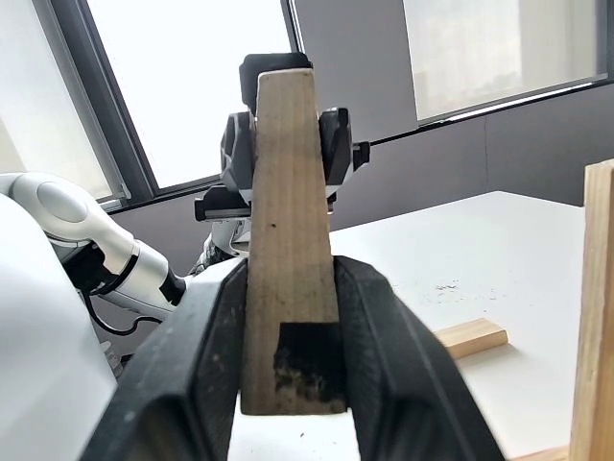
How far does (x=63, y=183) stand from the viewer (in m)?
0.332

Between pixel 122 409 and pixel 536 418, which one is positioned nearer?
pixel 122 409

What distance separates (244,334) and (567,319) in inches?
17.41

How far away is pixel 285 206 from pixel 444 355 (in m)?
0.073

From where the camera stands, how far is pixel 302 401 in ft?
0.262

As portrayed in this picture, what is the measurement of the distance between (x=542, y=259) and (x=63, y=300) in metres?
0.668

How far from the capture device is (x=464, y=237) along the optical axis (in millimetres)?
650

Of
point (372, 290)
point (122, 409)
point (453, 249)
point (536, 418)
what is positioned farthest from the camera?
point (453, 249)

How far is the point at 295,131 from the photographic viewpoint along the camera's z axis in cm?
13.1

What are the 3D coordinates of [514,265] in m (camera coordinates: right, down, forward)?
(0.361, 0.032, 0.498)

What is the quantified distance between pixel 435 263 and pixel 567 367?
290 millimetres

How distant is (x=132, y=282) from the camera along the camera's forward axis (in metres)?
0.368

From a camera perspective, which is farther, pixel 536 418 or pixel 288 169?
pixel 536 418

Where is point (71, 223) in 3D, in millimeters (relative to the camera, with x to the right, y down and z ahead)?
(-255, -26, 321)

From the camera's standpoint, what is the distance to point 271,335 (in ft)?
0.288

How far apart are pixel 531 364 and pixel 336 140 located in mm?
347

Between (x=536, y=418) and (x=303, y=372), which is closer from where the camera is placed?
(x=303, y=372)

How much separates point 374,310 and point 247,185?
0.082 meters

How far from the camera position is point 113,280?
355mm

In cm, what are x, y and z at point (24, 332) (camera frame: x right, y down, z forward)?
(-22.2, 6.8, 22.9)

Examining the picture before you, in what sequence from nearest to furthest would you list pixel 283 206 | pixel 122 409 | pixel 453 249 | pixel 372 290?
pixel 122 409
pixel 372 290
pixel 283 206
pixel 453 249

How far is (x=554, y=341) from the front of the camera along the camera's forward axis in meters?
0.334

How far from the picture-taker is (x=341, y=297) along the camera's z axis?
89 mm
